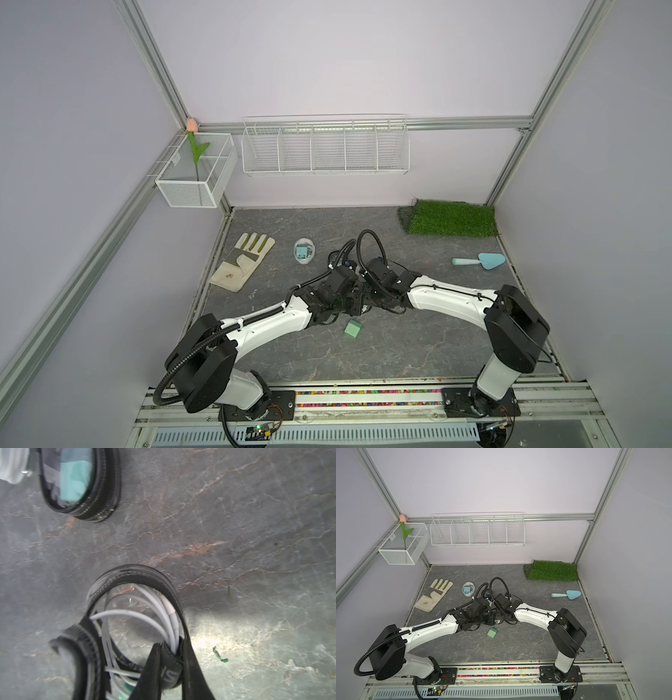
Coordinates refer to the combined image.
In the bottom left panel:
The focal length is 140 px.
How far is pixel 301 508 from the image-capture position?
0.363ft

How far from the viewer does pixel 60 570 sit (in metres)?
0.196

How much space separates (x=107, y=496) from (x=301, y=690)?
9.65 inches

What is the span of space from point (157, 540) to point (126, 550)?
1.52 inches

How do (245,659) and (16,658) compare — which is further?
(16,658)

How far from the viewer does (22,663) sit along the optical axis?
0.240m

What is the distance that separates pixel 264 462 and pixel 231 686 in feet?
0.631

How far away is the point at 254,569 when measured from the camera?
0.125m

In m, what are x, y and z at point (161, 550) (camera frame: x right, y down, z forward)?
(-0.007, -0.024, 0.149)

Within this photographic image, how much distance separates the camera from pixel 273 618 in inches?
4.89

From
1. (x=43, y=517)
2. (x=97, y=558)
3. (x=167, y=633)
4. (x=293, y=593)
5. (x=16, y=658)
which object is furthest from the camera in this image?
(x=16, y=658)

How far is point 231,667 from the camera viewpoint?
13.9 centimetres

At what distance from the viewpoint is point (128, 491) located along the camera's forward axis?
0.505 feet

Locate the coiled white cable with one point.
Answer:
(141, 617)

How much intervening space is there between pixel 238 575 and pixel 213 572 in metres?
0.022

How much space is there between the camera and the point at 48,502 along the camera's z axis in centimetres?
14.2

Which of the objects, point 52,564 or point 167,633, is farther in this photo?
point 52,564

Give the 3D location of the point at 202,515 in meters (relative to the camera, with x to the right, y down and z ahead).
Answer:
(0.033, -0.052, 0.133)
